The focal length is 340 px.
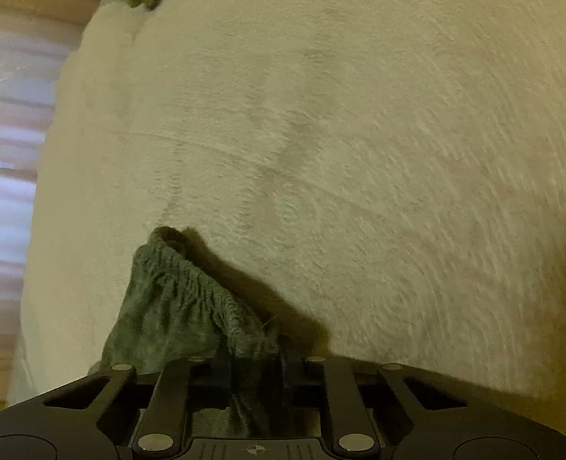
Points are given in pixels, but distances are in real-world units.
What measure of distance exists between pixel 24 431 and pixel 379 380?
8.7 cm

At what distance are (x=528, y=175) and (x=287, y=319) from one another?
11.4cm

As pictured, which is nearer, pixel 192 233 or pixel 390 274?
pixel 390 274

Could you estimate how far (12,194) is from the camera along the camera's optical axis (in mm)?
1371

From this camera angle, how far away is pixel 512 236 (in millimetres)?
90

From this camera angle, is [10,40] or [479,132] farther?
[10,40]

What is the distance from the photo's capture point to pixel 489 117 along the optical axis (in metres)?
0.098

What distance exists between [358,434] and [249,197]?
135 mm

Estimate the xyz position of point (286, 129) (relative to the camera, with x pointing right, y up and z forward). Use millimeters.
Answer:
(2, 50, 166)

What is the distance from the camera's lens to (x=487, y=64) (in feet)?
0.325

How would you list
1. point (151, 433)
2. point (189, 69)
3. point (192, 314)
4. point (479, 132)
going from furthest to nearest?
point (189, 69), point (192, 314), point (479, 132), point (151, 433)

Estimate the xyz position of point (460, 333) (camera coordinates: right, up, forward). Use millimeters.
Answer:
(58, -32, 98)

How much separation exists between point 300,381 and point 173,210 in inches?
6.81

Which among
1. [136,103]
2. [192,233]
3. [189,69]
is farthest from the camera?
[136,103]

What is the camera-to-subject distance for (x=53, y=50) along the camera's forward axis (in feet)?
4.201

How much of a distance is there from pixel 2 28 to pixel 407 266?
6.475 ft

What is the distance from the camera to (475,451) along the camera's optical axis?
0.049m

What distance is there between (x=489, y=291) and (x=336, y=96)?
10.3 centimetres

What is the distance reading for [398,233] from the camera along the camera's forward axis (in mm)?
120

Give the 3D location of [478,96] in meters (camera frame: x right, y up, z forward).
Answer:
(0.069, 0.048, 0.102)

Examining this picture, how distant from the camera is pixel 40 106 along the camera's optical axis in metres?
1.341

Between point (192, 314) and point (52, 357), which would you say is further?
point (52, 357)

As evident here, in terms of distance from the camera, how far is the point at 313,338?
0.461 feet
